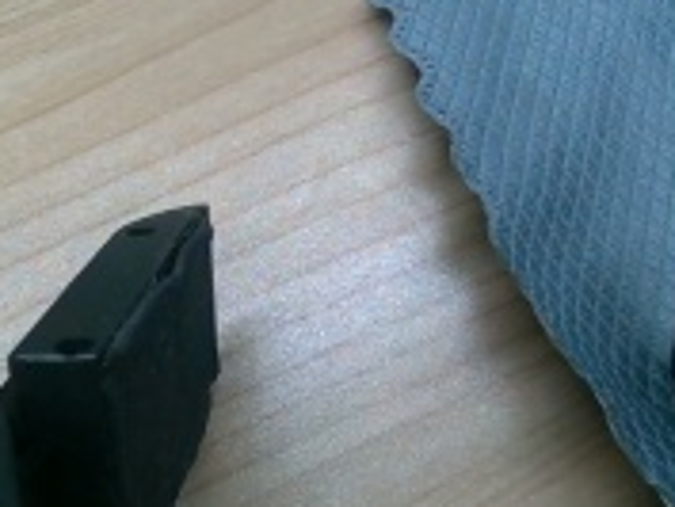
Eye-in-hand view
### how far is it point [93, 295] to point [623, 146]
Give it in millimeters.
That's roughly 66 mm.

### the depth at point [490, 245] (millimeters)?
It's 107 mm away.

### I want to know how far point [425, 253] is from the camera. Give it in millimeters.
115 mm from the camera.

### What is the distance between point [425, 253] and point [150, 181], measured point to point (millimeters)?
I'd say 41 mm.

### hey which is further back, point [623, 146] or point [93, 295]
That's point [623, 146].

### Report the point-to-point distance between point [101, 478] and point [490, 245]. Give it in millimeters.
About 59 mm, straight-line.

